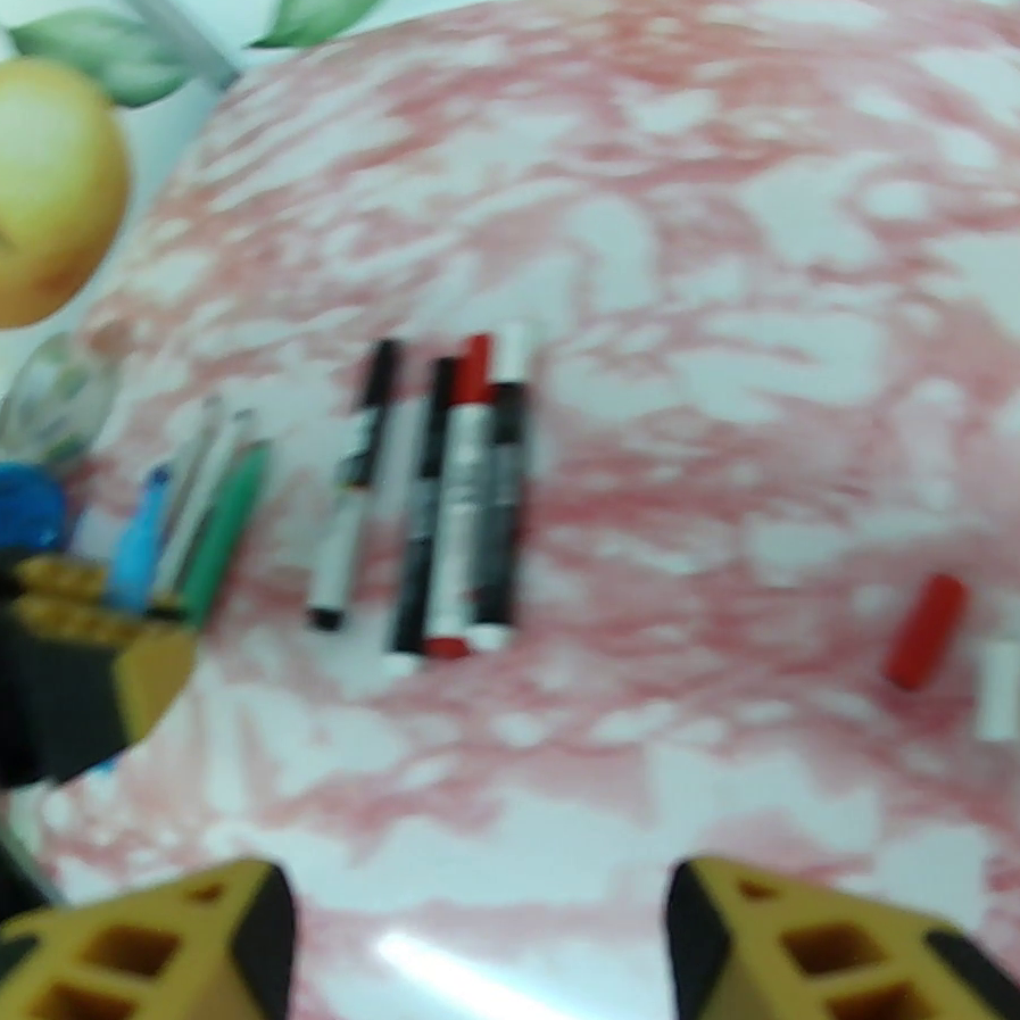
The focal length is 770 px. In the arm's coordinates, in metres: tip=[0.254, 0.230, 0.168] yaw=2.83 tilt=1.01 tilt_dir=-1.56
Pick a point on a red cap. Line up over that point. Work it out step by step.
Red cap: pixel (926, 646)
Where the gripper would land: (716, 879)
Gap right in the image: about 0.078 m
Gap up in the image: about 0.063 m
Image right, in the arm's axes = (cos(yaw), sin(yaw)) = (cos(2.83), sin(2.83)) = (-0.952, 0.307)
Image up, in the arm's axes = (-sin(yaw), cos(yaw)) = (-0.307, -0.952)
Move = gap right * image right + gap up * image up = 0.078 * (-0.952, 0.307) + 0.063 * (-0.307, -0.952) = (-0.094, -0.036) m
Goal = tip + move = (0.254, 0.230) + (-0.094, -0.036) = (0.160, 0.194) m
Distance to move = sqrt((-0.094)^2 + (-0.036)^2) = 0.101 m
Lined up to begin with (within 0.02 m)? 0.101 >= 0.02, so no
